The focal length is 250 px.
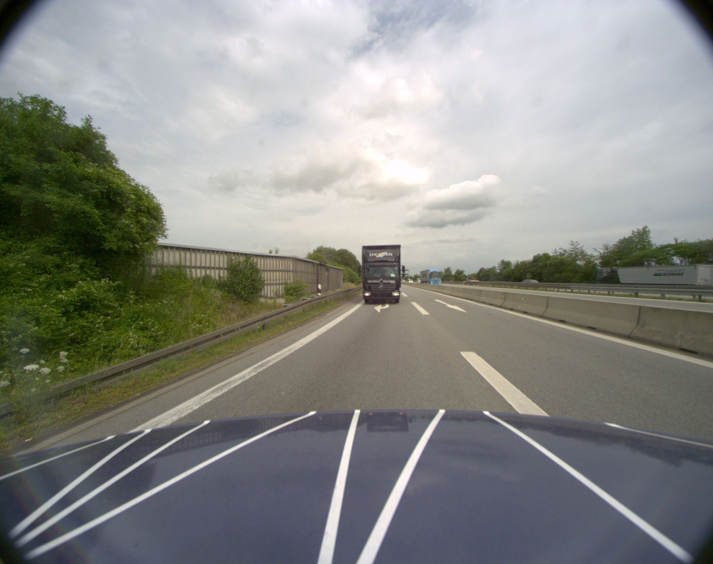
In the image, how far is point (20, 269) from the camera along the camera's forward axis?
222 inches

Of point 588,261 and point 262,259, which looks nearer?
point 262,259

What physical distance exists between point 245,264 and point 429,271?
53.4 meters

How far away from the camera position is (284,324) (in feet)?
29.7

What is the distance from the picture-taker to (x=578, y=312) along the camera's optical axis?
7.94 m

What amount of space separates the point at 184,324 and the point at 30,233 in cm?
451

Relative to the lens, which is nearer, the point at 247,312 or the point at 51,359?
the point at 51,359

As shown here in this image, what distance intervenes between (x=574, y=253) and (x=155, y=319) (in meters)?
88.2

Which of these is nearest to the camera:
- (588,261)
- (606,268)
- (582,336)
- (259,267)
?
(582,336)

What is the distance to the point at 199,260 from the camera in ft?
36.6

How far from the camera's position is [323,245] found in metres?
57.4

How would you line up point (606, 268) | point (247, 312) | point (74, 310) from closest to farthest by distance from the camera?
point (74, 310) → point (247, 312) → point (606, 268)

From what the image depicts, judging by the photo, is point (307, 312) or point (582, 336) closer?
point (582, 336)

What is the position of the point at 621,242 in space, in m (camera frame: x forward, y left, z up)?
(50.41, -53.15, 8.42)

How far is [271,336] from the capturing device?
286 inches

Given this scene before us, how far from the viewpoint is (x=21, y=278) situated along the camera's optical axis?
5.64 metres

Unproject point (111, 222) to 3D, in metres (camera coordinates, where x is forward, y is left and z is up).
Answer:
(6.34, 6.24, 1.57)

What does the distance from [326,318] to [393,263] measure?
6.68 metres

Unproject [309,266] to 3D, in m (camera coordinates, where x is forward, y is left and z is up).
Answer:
(18.29, 3.57, 1.34)

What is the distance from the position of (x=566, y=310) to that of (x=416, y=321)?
16.5 feet

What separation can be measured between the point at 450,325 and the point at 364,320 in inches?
132

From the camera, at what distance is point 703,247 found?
120 ft

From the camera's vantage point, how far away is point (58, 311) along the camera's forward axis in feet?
18.6
